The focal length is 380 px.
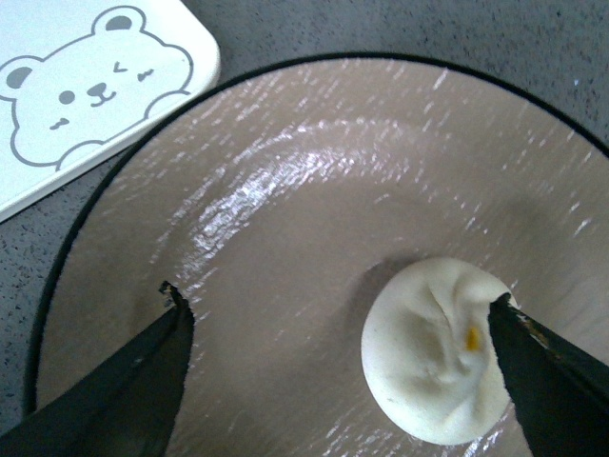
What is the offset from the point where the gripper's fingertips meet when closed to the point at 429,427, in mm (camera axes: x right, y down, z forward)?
(28, 36, 10)

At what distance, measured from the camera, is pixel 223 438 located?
0.434 feet

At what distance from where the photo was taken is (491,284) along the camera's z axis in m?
0.129

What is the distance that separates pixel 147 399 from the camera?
76mm

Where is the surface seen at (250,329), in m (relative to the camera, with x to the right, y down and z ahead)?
(-0.021, 0.038, 0.149)

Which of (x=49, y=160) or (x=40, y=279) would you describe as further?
(x=49, y=160)

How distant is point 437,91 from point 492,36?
11.0 centimetres

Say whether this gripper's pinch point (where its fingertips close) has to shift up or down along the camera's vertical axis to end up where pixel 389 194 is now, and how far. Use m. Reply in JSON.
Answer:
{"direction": "up", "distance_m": 0.039}

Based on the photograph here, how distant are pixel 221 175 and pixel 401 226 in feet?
0.259

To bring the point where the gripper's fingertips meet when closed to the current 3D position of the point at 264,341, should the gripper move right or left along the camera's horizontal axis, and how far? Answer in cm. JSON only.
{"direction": "left", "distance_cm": 2.4}

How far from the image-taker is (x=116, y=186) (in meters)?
0.142

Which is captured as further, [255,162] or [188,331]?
[255,162]

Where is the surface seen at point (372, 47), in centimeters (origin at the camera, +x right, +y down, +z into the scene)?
(4.1, -11.3, 22.8)

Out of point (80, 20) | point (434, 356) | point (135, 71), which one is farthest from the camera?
point (80, 20)

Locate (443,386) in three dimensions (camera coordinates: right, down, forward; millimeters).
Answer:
(42, 45, 113)

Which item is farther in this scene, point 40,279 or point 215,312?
point 40,279

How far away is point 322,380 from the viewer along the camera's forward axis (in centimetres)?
14.3

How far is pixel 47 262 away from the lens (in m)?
0.186

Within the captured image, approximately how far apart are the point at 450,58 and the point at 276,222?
0.150 m

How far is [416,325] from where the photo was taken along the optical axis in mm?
124

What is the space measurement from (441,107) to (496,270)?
0.230 feet

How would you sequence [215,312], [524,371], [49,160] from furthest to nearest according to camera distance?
1. [49,160]
2. [215,312]
3. [524,371]

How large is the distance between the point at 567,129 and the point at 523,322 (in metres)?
0.095

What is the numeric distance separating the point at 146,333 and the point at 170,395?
1.6cm

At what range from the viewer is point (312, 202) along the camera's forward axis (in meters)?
0.166

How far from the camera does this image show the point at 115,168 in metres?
0.144

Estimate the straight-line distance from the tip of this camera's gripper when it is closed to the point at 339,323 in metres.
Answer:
0.052
